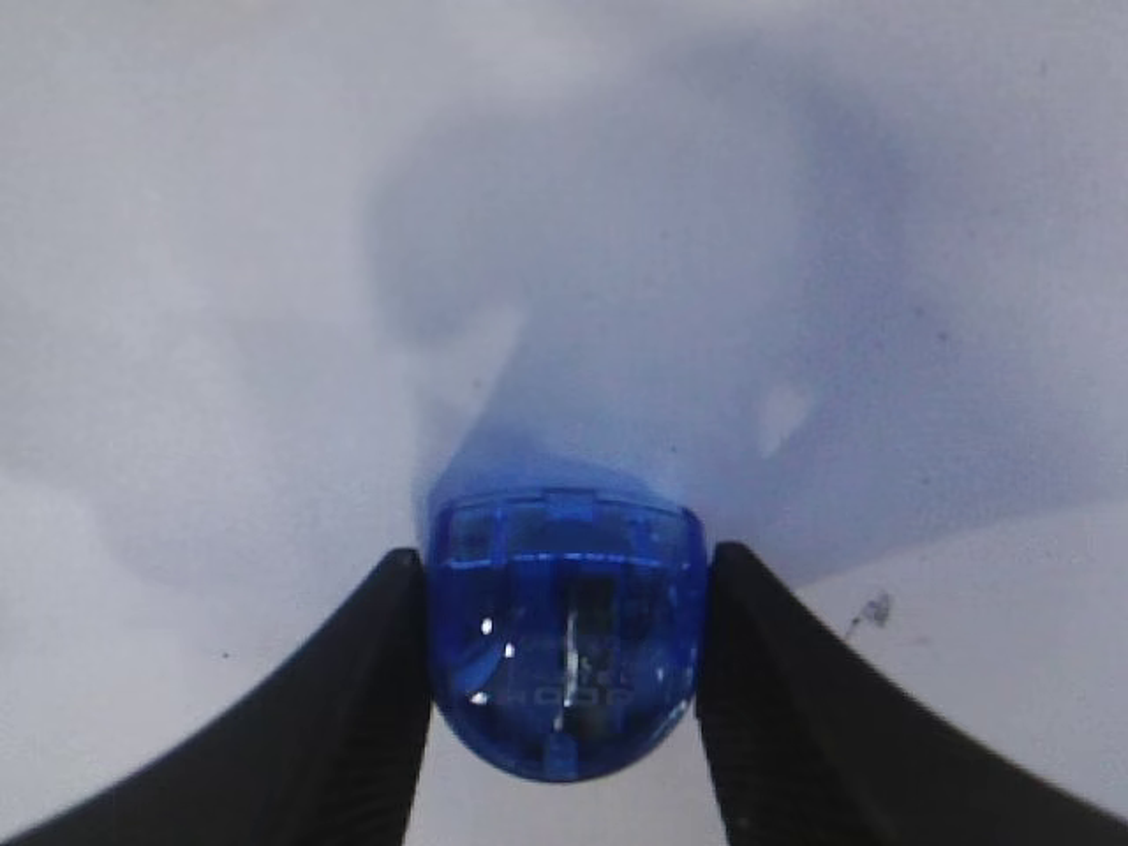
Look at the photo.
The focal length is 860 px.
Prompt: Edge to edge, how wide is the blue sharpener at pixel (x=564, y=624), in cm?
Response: ~3.5cm

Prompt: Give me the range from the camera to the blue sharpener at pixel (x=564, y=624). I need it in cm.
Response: ~11.0cm

